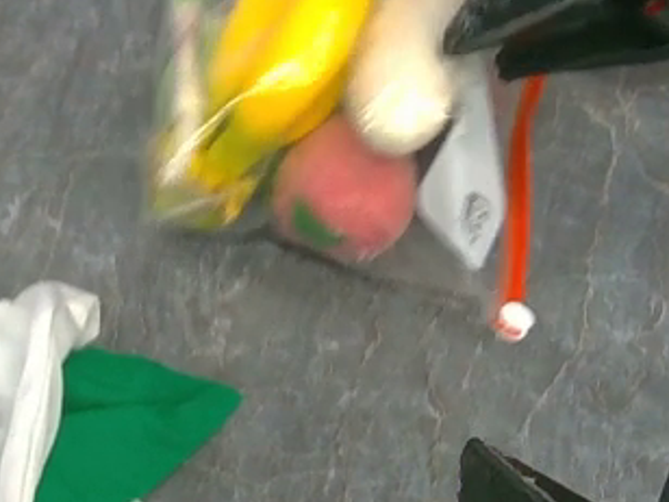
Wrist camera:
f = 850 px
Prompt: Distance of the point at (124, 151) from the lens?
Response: 54.3 cm

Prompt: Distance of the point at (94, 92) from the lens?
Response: 56.6 cm

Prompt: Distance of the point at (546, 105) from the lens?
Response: 57.3 cm

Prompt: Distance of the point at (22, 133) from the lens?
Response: 54.7 cm

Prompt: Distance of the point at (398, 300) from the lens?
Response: 49.7 cm

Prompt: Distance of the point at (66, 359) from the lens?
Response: 44.2 cm

